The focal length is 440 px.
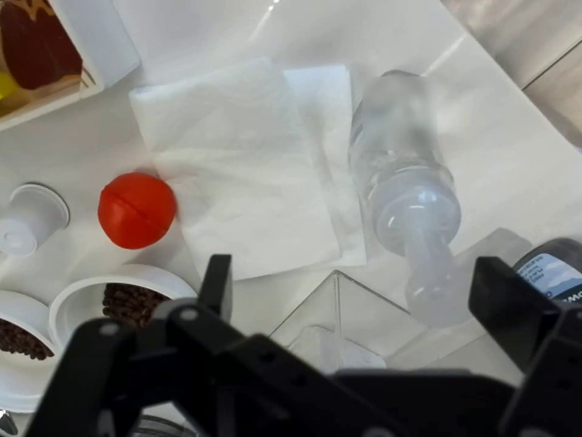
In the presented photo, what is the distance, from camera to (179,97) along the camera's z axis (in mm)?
293

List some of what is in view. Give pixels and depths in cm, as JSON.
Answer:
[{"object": "colorless bottle", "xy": [412, 204], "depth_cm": 22.1}]

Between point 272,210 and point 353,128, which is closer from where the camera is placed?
point 353,128

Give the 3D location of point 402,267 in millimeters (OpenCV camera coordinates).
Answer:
(97, 43, 395)

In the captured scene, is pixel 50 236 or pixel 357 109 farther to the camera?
pixel 50 236

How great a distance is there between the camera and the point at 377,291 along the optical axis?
0.412 metres

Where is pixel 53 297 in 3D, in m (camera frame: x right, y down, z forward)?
(-0.243, 0.081, 0.442)

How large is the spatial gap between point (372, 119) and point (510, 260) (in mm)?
177

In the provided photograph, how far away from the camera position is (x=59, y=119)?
0.336m

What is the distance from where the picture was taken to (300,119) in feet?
0.999

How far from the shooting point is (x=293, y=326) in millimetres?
440

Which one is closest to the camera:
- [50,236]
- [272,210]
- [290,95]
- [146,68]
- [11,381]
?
[290,95]

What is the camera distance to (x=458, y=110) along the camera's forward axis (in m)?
0.319

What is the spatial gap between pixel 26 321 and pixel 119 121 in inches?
8.23

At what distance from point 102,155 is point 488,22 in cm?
29.6

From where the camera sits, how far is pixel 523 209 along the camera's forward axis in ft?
1.177

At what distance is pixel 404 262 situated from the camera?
1.288 feet

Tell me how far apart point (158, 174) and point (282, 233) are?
112 mm
